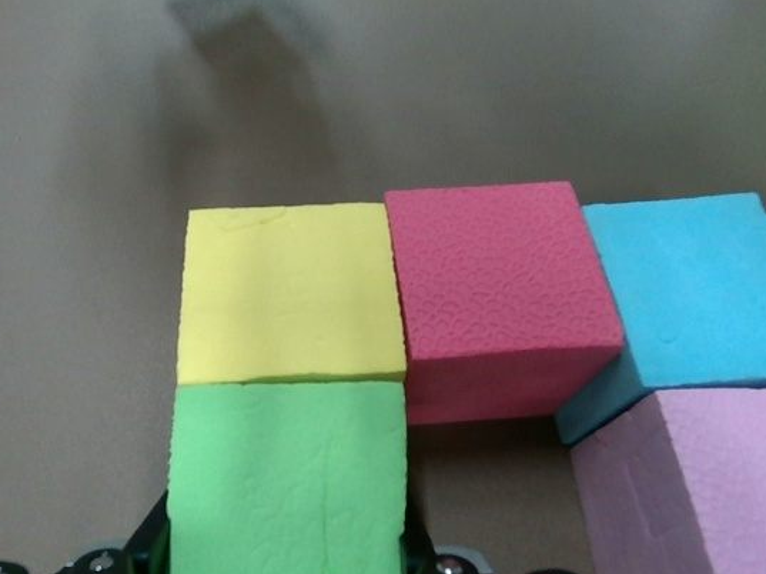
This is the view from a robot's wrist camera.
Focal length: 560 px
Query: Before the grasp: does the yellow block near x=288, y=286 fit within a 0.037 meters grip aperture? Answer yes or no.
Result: no
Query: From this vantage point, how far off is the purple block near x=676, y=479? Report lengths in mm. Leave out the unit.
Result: 137
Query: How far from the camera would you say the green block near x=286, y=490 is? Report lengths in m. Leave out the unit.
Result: 0.135
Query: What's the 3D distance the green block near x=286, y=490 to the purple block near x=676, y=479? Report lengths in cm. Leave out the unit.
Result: 9.8
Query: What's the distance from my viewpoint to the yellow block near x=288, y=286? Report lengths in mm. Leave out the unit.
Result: 158
